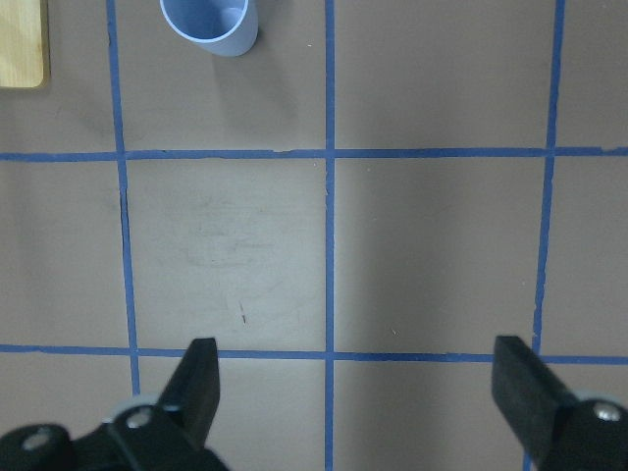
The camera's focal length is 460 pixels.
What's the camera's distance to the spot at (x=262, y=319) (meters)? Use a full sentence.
The spot at (x=262, y=319) lies at roughly 0.545 m from the camera.
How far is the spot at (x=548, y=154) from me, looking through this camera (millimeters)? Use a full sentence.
In this image, the depth of the spot at (x=548, y=154) is roughly 499 mm.
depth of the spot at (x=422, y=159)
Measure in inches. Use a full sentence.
The depth of the spot at (x=422, y=159) is 19.9 in.
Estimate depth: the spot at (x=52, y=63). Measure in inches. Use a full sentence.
The estimated depth of the spot at (x=52, y=63) from the camera is 20.1 in.
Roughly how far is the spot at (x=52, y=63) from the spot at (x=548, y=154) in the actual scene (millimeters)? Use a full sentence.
The spot at (x=52, y=63) and the spot at (x=548, y=154) sit about 557 mm from each other.
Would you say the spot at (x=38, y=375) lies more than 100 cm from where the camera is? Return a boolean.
false
